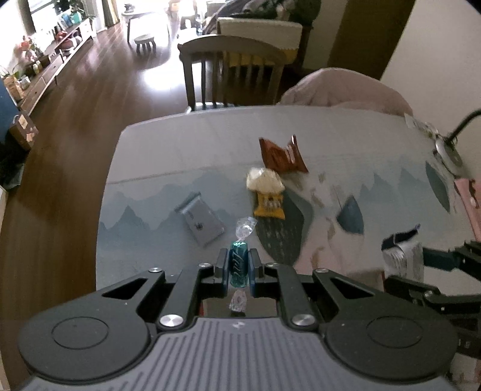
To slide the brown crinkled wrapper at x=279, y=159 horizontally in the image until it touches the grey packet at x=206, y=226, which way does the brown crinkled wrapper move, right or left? Left
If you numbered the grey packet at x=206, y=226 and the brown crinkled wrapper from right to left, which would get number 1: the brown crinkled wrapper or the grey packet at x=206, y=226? The brown crinkled wrapper
